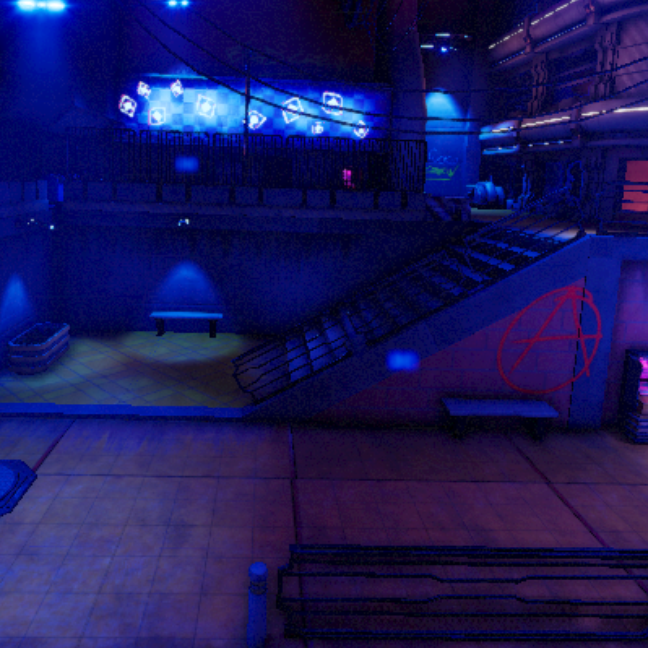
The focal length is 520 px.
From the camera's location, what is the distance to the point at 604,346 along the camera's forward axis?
42.8 feet

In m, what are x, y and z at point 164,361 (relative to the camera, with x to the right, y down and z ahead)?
(-4.85, 1.04, 15.62)

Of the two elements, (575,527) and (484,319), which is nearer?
(575,527)

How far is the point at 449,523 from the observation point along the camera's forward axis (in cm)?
970

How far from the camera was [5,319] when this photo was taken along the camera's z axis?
46.0 ft

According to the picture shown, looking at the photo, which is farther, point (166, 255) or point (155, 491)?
point (166, 255)

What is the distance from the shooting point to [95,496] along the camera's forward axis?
9503 millimetres

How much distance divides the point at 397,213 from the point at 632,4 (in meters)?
11.6

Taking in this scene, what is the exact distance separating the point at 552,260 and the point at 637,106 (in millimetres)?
10604

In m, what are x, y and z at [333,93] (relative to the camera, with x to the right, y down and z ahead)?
(0.42, -10.57, 22.52)

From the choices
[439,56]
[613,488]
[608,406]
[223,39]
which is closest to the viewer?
[613,488]

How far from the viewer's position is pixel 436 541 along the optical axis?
30.3 ft

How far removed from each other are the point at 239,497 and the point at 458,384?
19.3 feet

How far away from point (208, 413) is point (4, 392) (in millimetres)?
5354

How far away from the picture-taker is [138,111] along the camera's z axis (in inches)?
856

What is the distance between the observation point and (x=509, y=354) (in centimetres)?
1289

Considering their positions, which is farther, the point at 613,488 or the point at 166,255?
the point at 166,255

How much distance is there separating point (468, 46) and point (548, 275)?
2233 centimetres

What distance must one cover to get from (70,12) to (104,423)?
45.0 feet

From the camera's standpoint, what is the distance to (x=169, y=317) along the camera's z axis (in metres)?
17.6

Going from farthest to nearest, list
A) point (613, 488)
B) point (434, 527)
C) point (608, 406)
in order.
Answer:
point (608, 406)
point (613, 488)
point (434, 527)

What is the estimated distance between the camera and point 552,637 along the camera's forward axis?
7621mm

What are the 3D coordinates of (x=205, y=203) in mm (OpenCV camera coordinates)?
(-4121, -4196, 17206)
